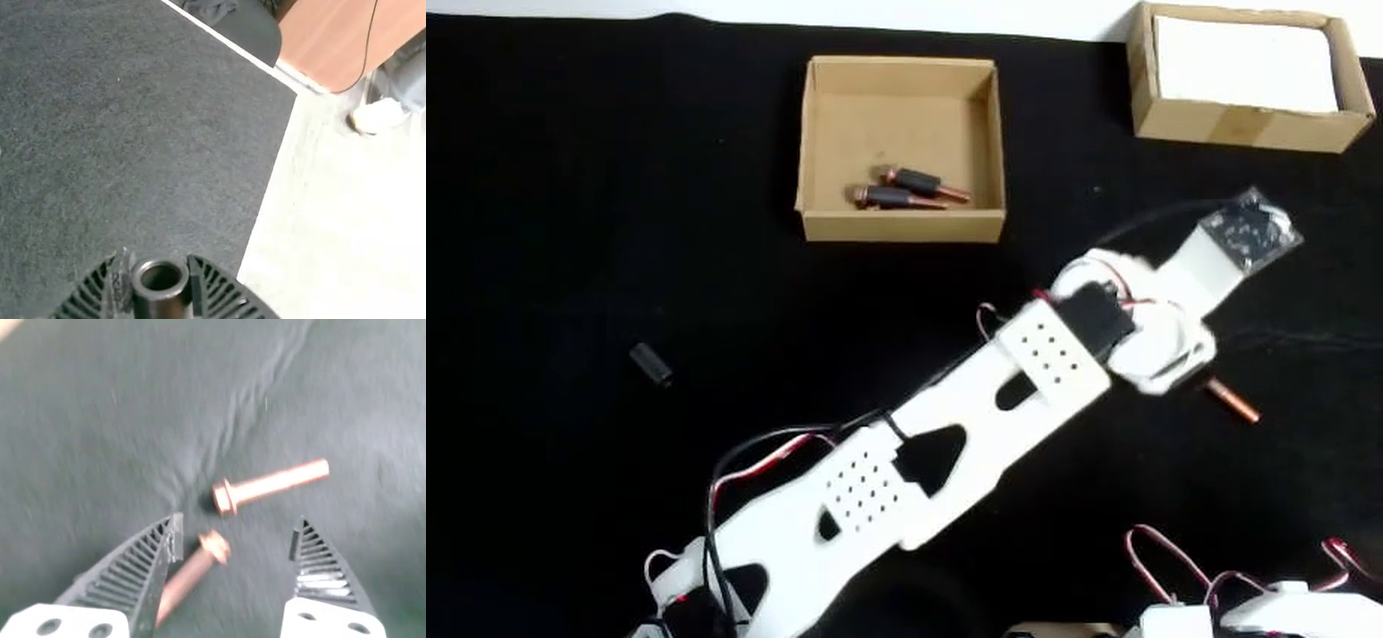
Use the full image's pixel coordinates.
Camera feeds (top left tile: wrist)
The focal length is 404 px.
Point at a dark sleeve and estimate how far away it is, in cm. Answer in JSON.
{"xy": [162, 317], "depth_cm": 12.0}
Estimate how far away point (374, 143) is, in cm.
138.5
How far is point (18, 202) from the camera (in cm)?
24.2
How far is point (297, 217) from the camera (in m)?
1.154
